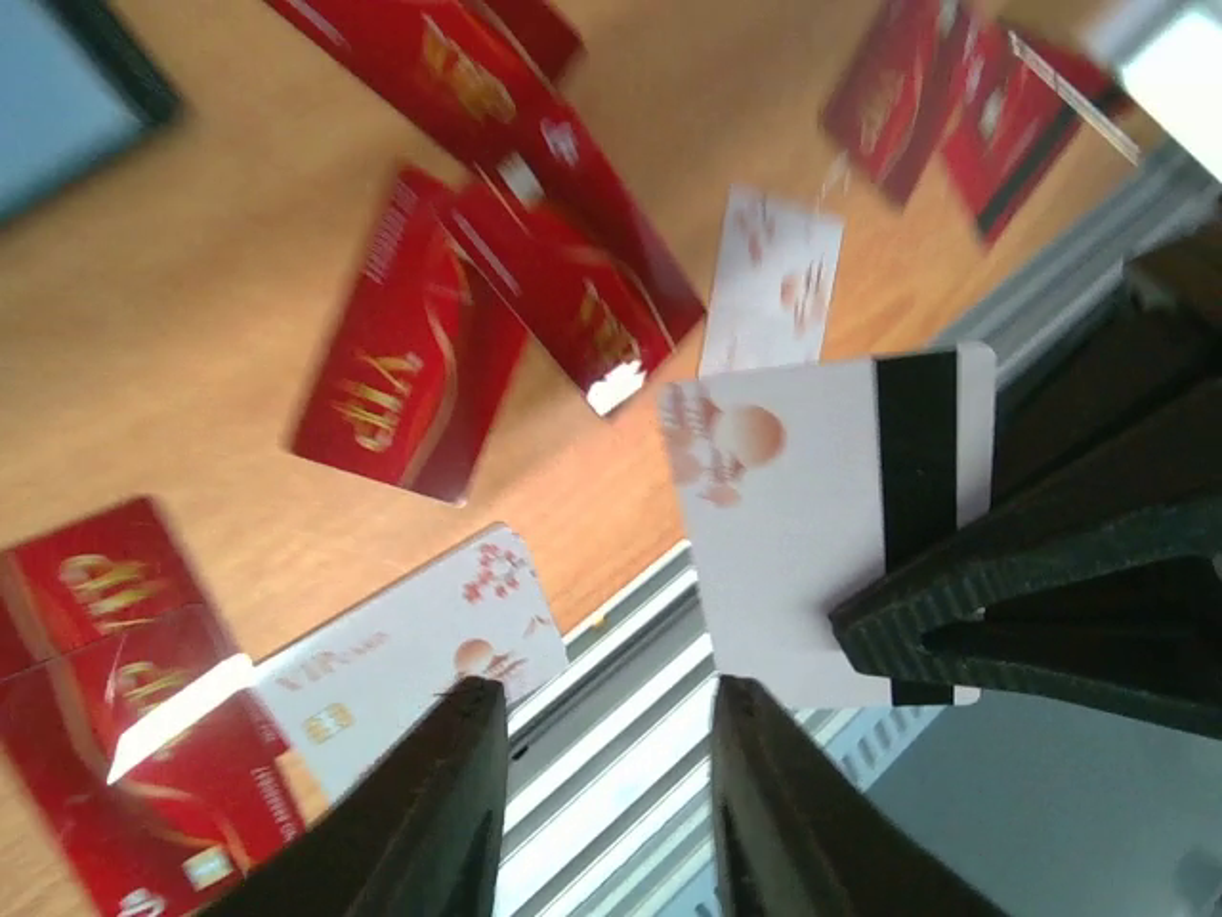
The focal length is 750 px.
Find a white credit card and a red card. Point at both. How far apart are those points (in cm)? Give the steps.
White credit card: at (358, 679), depth ≈ 22.2 cm
Red card: at (888, 109), depth ≈ 27.9 cm
Difference in the image plane ≈ 26.7 cm
Depth difference = 27.9 - 22.2 = 5.7 cm
Distance = √(difference in the image plane² + depth difference²) = √(26.7² + 5.7²) = 27.3 cm
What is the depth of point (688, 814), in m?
0.29
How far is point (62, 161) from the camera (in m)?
0.16
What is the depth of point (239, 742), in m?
0.21
